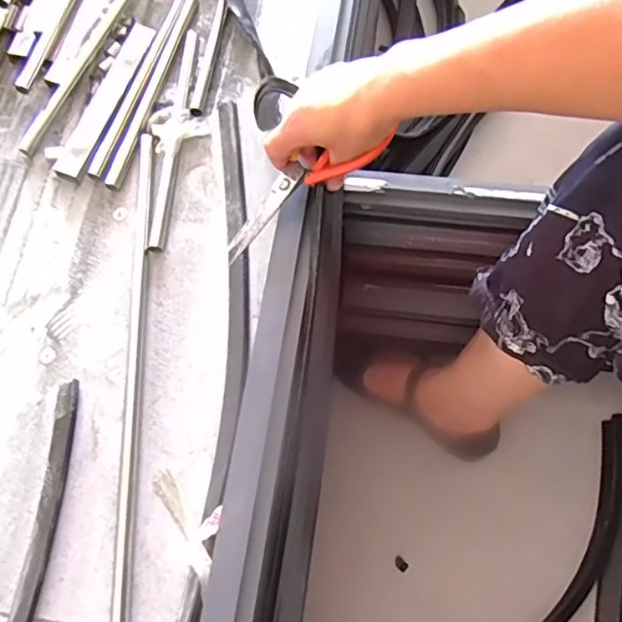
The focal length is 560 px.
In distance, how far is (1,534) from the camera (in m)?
0.721

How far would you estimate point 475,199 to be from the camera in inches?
20.58

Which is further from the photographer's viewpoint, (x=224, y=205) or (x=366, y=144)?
(x=224, y=205)

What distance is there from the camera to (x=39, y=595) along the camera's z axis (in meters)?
0.691

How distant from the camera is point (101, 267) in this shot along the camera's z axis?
86.3 cm

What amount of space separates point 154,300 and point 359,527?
1.414 ft

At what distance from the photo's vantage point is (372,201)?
53.7cm

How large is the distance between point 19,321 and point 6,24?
0.585 metres

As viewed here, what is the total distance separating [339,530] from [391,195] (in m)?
0.412

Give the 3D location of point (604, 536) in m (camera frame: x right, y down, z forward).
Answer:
(0.356, 0.274, 0.685)

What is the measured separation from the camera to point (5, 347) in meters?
0.822

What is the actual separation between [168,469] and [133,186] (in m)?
0.452

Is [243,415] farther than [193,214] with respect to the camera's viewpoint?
No

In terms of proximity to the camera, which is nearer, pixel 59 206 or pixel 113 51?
pixel 59 206

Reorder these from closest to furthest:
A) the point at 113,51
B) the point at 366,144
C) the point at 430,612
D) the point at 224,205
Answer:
the point at 366,144, the point at 430,612, the point at 224,205, the point at 113,51

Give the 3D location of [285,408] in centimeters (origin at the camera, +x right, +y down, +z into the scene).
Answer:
(-2.1, 8.2, 47.6)

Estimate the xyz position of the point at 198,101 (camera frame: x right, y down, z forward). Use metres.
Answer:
(-0.191, -0.356, 0.960)

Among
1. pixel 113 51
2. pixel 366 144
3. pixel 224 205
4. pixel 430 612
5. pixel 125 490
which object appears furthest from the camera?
pixel 113 51

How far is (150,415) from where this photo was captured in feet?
2.536

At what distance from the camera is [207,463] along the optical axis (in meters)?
0.743

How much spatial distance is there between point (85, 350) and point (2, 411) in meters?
0.136

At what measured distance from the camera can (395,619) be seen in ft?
2.176

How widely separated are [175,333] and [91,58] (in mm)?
561
